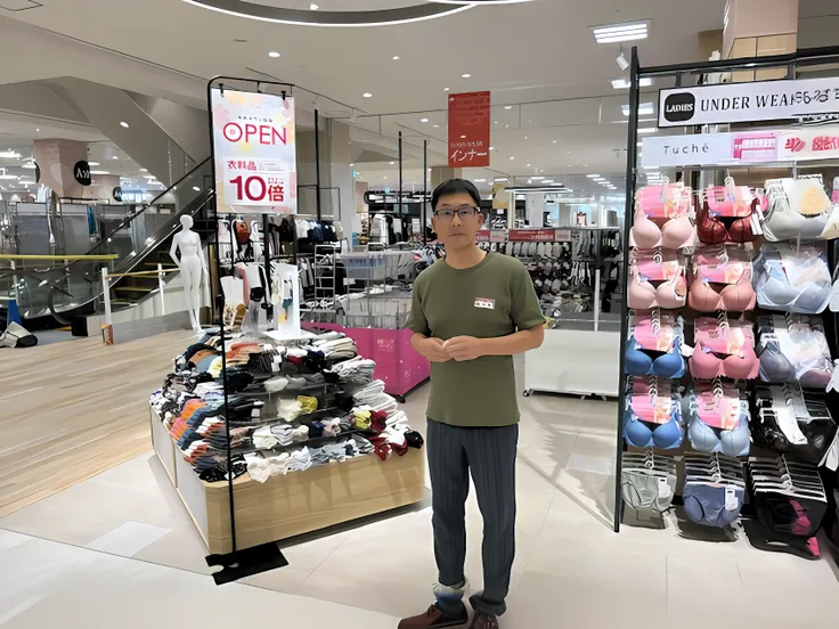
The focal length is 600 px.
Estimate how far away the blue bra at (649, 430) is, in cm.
311.5
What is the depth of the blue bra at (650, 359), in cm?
310.2
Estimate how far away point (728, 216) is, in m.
2.992
